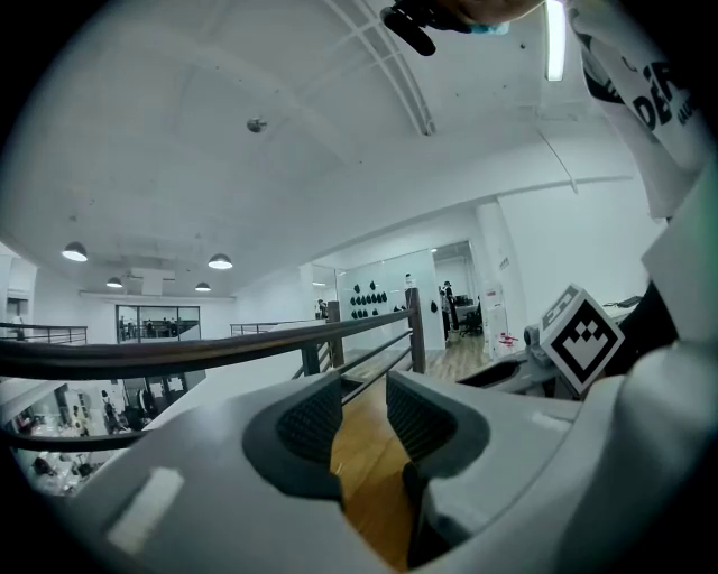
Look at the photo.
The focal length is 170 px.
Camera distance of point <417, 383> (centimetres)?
7.3 centimetres.

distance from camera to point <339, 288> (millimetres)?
4919 millimetres.

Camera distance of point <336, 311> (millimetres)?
2850 millimetres.

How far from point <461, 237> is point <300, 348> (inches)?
151.8 inches.

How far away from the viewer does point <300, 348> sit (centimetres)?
60.4 centimetres.

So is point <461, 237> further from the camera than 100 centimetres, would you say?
Yes.

